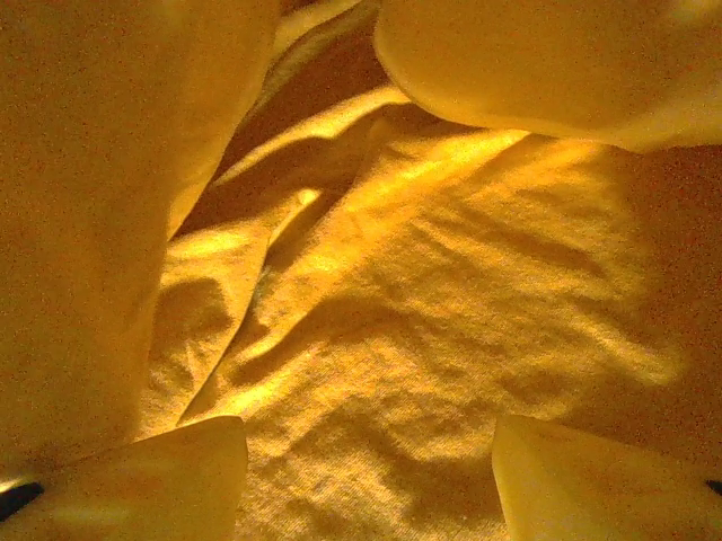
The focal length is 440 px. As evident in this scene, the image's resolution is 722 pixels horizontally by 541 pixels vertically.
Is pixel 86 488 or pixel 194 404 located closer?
pixel 86 488

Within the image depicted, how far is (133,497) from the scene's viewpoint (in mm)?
62

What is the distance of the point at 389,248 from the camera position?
17.0 cm

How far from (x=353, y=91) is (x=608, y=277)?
0.482 feet

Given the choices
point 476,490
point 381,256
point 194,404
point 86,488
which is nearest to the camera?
point 86,488

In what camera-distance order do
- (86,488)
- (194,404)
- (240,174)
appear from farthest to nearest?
1. (240,174)
2. (194,404)
3. (86,488)

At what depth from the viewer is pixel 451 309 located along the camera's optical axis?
0.15 m

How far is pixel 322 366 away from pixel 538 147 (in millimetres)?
133

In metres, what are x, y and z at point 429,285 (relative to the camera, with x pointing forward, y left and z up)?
(0.159, -0.024, -0.004)

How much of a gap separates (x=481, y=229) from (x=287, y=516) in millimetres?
119

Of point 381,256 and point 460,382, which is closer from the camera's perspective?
point 460,382

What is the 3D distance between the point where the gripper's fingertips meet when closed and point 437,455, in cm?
4.3

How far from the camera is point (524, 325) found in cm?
14.7

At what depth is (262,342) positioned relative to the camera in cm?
15.1

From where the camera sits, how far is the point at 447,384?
0.454ft

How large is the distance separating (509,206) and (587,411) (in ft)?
0.27

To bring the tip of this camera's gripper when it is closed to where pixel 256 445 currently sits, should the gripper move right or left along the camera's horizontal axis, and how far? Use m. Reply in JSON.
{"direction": "left", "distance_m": 0.034}

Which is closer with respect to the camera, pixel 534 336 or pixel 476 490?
pixel 476 490

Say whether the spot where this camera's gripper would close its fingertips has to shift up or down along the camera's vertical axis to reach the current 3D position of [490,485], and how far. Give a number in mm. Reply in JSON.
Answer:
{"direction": "down", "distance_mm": 24}

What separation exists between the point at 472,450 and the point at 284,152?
146mm

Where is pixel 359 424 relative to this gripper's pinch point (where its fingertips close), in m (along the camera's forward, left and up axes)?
(0.041, 0.002, -0.011)

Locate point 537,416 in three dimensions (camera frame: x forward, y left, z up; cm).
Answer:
(13.0, -5.2, -4.2)

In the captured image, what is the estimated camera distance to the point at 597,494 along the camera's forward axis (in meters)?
0.06

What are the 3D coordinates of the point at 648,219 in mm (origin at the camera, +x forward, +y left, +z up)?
(165, -107, 21)

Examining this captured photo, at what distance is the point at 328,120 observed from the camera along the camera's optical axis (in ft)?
0.69

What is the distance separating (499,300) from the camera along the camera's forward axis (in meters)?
0.15

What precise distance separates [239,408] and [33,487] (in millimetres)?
78
